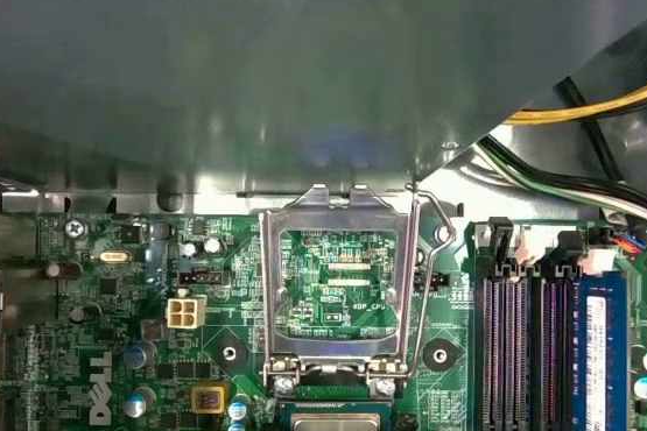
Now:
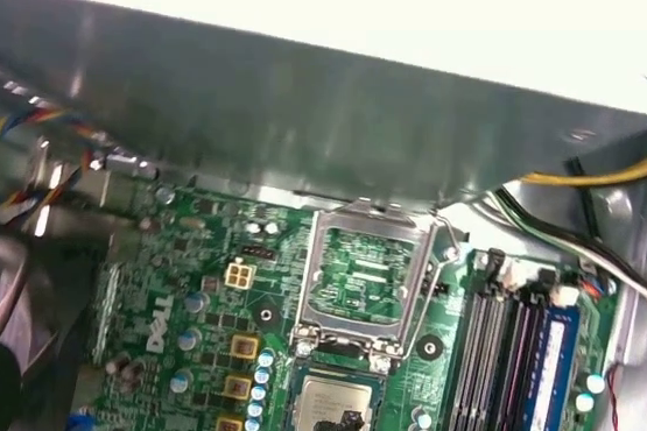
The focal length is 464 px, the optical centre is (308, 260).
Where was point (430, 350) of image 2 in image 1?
[441, 358]
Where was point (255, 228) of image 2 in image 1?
[193, 249]
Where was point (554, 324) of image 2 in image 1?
[591, 299]
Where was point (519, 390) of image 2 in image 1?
[561, 388]
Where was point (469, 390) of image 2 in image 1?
[498, 400]
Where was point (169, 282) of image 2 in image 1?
[102, 336]
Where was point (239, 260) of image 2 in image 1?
[183, 292]
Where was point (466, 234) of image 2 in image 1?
[459, 207]
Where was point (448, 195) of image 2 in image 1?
[426, 159]
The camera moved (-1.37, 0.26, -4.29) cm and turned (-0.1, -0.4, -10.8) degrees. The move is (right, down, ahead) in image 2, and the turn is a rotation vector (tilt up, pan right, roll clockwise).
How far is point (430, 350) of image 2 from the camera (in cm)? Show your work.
In image 1: (441, 358)
Lens distortion: small
Without the rotation = (441, 358) rotated by (0.1, 0.4, 10.8) degrees = (424, 381)
Disparity in y = 381 - 350 = 31 px
Pixels from centre = 381 - 260 = 121 px
Depth = (focal length * move down - pixels from centre * move ahead) / disparity = (464 * 0.26 - 121 * (-4.29)) / 31 = (120.64 - (-519.09)) / 31 = 639.73 / 31 = 20.6 cm
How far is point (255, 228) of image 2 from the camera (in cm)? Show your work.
In image 1: (193, 249)
Lens distortion: small
Without the rotation = (193, 249) rotated by (0.1, 0.4, 10.8) degrees = (201, 227)
Disparity in x = 201 - 255 = -54 px
Pixels from centre = 201 - 308 = -107 px
Depth = (focal length * move right - pixels from centre * move ahead) / disparity = (464 * (-1.37) - (-107) * (-4.29)) / (-54) = (-635.68 - 459.03) / (-54) = -1094.71 / (-54) = 20.3 cm
